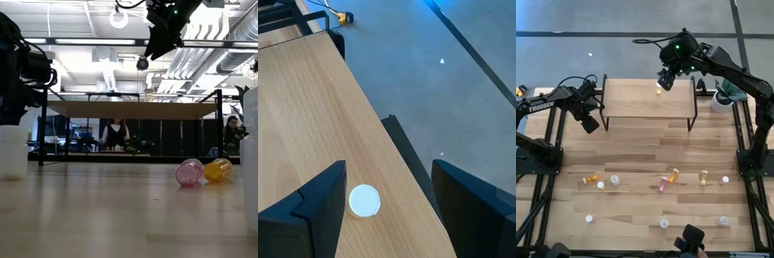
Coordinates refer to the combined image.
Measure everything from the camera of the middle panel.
Projected onto the approach axis, the distance from the fingertips to the white-capped bottle at (365, 200) comes to six centimetres.
Aiming the end effector at the white-capped bottle at (365, 200) requires, in the camera image, a move down.
To center on the white-capped bottle at (365, 200), the arm must translate left.
